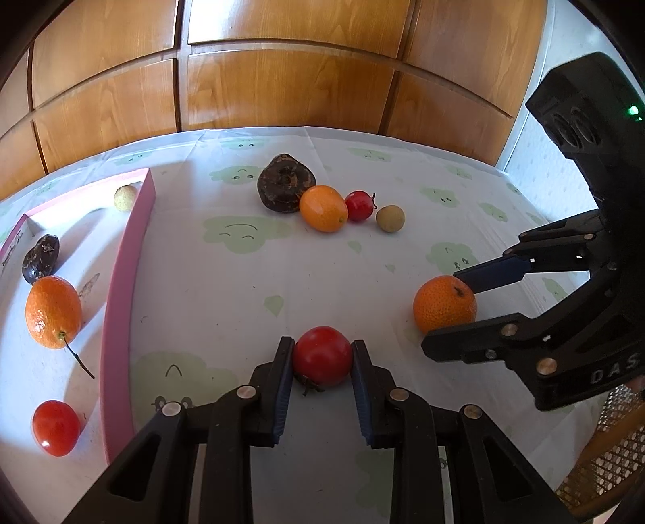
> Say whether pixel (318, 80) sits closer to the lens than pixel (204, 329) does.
No.
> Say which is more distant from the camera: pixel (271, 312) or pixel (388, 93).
pixel (388, 93)
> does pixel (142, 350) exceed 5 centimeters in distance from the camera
Yes.
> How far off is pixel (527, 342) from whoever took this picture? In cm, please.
6.5
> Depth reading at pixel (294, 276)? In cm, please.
15.5
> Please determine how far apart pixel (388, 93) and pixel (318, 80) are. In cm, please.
13.6
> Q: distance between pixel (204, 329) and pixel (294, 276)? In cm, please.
6.4
